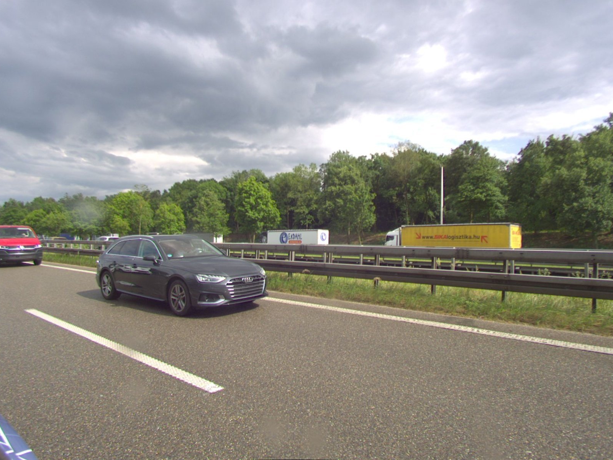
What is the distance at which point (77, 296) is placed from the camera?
918 cm

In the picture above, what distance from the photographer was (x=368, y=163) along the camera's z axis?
258 feet

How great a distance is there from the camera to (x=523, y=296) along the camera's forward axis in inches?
287

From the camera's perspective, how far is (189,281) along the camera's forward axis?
6703 millimetres

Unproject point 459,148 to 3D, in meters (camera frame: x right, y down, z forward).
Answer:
(23.90, -12.30, 60.37)

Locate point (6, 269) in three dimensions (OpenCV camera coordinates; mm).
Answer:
(-13684, 1749, 17071)

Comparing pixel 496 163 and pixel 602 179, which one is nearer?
pixel 602 179

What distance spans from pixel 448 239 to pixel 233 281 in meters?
41.7

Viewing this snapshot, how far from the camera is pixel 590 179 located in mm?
39391

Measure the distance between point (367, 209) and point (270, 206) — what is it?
58.2ft

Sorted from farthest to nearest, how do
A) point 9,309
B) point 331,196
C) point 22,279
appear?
point 331,196 > point 22,279 > point 9,309

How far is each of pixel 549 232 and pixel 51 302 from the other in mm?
65985

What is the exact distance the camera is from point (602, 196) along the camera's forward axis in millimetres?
39265

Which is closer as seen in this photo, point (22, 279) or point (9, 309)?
point (9, 309)

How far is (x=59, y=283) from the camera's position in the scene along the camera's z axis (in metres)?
11.7

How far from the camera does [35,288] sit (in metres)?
10.7

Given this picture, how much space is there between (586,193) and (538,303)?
40.9m

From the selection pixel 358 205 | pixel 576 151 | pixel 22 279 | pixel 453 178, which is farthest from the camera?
pixel 453 178

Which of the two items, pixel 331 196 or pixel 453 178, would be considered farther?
pixel 331 196

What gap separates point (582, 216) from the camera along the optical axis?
3868 centimetres

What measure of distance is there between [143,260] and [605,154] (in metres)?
47.5

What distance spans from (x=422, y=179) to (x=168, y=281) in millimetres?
62668

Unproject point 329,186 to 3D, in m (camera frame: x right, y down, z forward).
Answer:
(4.14, -7.53, 68.75)
